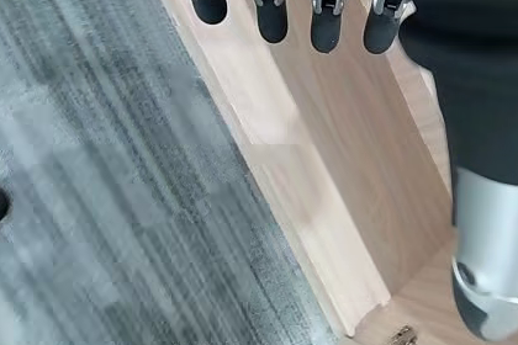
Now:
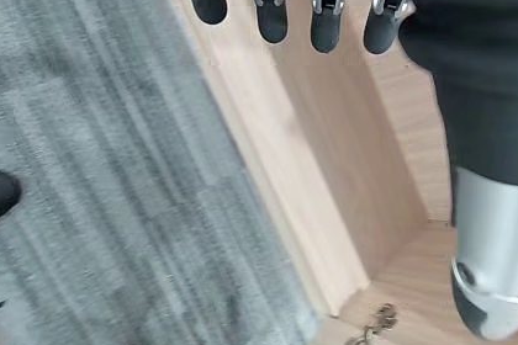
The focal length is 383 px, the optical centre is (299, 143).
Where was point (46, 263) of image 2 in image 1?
[36, 277]
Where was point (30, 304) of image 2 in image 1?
[19, 320]
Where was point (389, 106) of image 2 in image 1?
[410, 100]
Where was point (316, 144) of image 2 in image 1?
[325, 146]
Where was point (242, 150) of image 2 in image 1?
[244, 155]
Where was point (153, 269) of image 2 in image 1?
[149, 283]
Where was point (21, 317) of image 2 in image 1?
[11, 333]
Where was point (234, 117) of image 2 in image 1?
[232, 120]
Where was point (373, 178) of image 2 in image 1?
[393, 180]
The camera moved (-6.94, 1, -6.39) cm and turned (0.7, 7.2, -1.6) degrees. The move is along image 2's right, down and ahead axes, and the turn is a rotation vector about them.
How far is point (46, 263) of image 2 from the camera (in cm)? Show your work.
Match in image 1: (36, 277)
Lens distortion: small
Without the rotation = (36, 277) rotated by (-0.7, -7.2, 1.6) degrees = (-48, 288)
Shift in x = -48 - 46 = -94 px
Pixels from centre = -48 - 299 = -347 px
Depth = (focal length · move right - pixels from centre · move ahead) / shift = (383 · (-6.94) - (-347) · (-6.39)) / (-94) = (-2658.02 - 2217.33) / (-94) = -4875.35 / (-94) = 51.9 cm
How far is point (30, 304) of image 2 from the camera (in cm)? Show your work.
Match in image 1: (19, 320)
Lens distortion: small
Without the rotation = (19, 320) rotated by (-0.7, -7.2, 1.6) degrees = (-71, 336)
Shift in x = -71 - 30 = -101 px
Pixels from centre = -71 - 299 = -370 px
Depth = (focal length · move right - pixels from centre · move ahead) / shift = (383 · (-6.94) - (-370) · (-6.39)) / (-101) = (-2658.02 - 2364.3) / (-101) = -5022.32 / (-101) = 49.7 cm
